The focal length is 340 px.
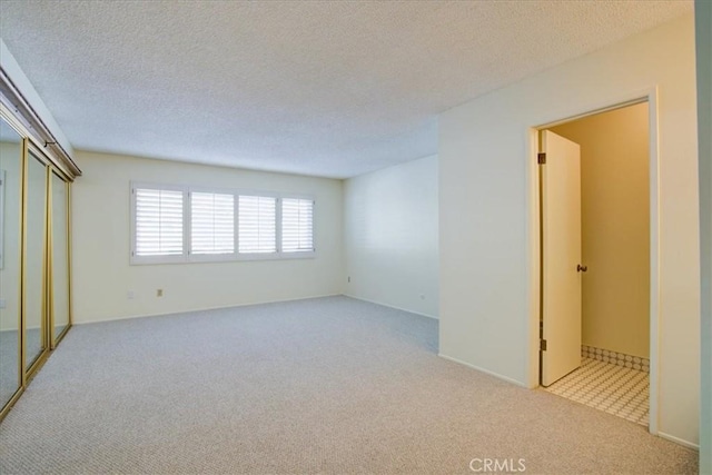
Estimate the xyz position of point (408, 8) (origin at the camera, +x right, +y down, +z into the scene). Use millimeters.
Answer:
(281, -1219, 1796)

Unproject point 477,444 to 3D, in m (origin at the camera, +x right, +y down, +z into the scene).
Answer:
(0.69, 1.17, 1.90)

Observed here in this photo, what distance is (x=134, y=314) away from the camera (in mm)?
5016

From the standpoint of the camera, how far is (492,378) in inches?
110

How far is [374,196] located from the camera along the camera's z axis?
244 inches

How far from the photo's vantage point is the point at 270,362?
10.5 ft

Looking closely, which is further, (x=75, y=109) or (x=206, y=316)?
(x=206, y=316)

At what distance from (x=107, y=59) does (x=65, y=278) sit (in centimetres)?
336

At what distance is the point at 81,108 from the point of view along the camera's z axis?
10.3ft

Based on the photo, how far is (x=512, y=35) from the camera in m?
2.03

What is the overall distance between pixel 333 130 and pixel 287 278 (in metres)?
3.40

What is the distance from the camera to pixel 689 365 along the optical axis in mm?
1891

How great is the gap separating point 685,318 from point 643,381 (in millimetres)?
1248

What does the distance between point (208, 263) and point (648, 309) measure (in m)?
5.68

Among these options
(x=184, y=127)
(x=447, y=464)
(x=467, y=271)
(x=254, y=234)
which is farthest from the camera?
(x=254, y=234)

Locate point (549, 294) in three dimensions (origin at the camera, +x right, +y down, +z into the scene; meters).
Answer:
(1.53, 0.45, 2.68)

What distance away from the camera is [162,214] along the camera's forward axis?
5.23 metres

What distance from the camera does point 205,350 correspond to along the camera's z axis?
3.52 metres

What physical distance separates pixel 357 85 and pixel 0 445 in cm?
322

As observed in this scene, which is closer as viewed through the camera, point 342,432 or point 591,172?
point 342,432

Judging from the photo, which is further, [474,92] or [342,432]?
[474,92]

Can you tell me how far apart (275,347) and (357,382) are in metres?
1.24

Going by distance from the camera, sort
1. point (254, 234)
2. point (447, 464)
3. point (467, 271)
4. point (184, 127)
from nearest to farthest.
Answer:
point (447, 464), point (467, 271), point (184, 127), point (254, 234)
